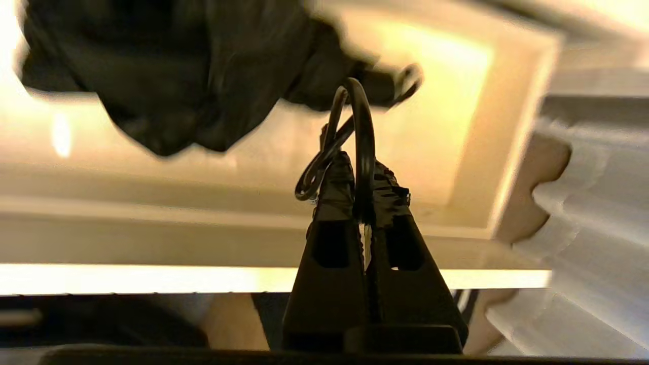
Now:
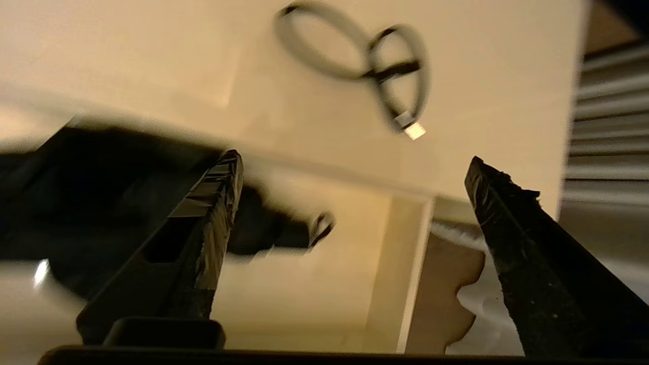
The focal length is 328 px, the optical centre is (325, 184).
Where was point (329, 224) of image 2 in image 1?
[416, 81]
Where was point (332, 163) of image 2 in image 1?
out of view
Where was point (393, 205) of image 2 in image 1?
[493, 62]
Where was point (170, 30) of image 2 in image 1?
out of view
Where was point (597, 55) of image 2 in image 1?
out of view
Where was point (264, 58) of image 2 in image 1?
out of view
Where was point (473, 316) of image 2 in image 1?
[547, 216]
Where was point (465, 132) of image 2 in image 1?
out of view
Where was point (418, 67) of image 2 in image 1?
out of view
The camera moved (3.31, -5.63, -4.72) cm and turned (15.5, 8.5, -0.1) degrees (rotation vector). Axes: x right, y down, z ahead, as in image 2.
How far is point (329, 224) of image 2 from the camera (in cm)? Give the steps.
In image 1: (416, 81)
Lens distortion: small
Corrected for the turn = (416, 81) rotated by (-15.5, -8.5, 0.1) degrees = (362, 175)
Parallax in y = 175 − 224 = -49 px
Pixels from centre = 175 − 184 = -9 px
Depth = (focal length × move down − pixels from centre × move ahead) ÷ parallax = (328 × (-5.63) − (-9) × (-4.72)) ÷ (-49) = (-1846.64 − 42.48) ÷ (-49) = -1889.12 ÷ (-49) = 38.6 cm
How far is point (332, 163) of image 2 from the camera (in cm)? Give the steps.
In image 1: out of view, so can't triangulate
Depth by eye ≈ 25.4 cm
